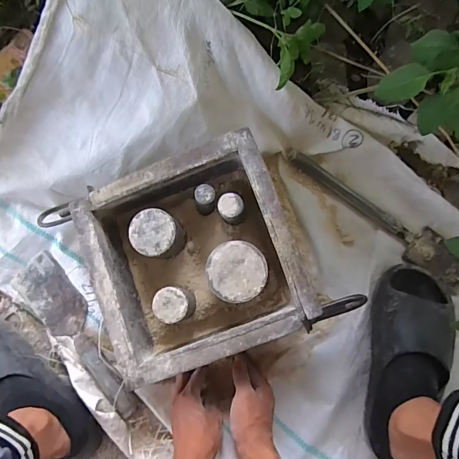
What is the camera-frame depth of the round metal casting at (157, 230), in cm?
52.1
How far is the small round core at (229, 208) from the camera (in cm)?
51.5
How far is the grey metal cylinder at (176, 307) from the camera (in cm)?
51.0
